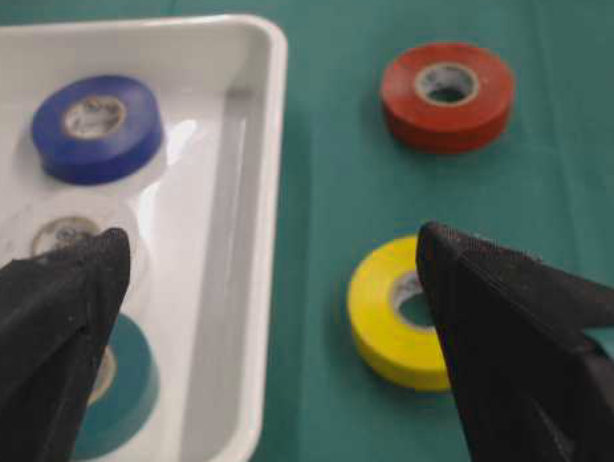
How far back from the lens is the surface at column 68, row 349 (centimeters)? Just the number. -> 14.0
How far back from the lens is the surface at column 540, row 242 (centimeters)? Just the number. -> 43.5
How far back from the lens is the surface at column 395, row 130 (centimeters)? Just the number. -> 48.0
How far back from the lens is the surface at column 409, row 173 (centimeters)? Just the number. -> 47.0
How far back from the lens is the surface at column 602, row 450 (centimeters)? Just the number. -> 9.1
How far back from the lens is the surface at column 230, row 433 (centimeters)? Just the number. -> 35.1
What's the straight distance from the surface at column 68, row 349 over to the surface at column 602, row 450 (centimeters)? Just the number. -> 8.7
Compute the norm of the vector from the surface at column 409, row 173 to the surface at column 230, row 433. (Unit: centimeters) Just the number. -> 18.8
